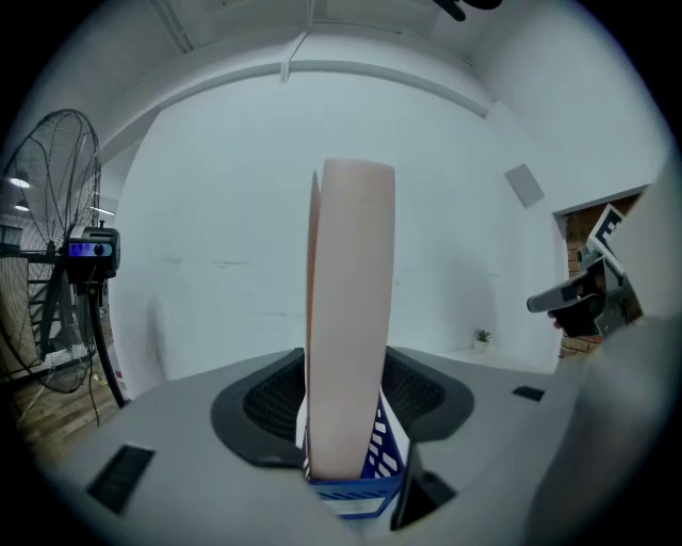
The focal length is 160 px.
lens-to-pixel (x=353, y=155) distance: 50.2cm
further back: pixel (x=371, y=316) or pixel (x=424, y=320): Pixel (x=424, y=320)
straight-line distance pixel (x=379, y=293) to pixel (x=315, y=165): 56.3cm
